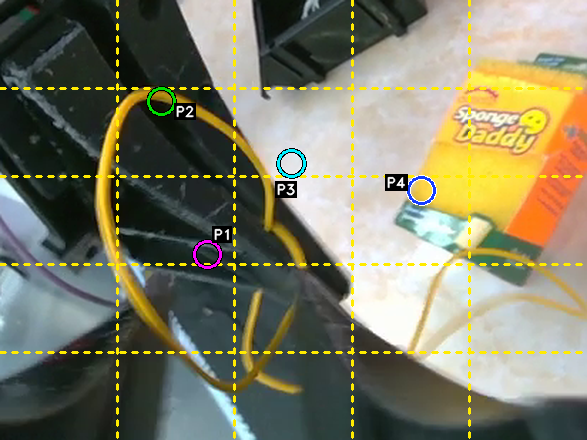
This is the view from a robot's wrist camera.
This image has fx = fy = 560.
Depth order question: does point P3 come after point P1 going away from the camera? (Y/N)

Y

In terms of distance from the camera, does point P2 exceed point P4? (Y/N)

N

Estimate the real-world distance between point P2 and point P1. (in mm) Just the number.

65

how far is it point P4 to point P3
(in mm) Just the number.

200

